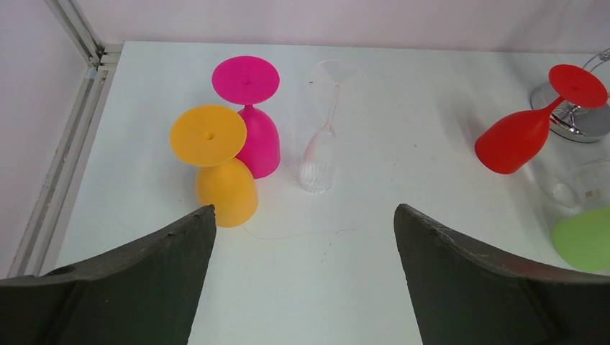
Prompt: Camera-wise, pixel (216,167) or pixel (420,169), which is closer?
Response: pixel (216,167)

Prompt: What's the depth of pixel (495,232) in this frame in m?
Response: 0.466

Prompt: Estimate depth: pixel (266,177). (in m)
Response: 0.475

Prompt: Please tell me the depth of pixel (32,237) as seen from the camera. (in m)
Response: 0.437

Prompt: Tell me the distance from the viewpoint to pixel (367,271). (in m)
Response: 0.420

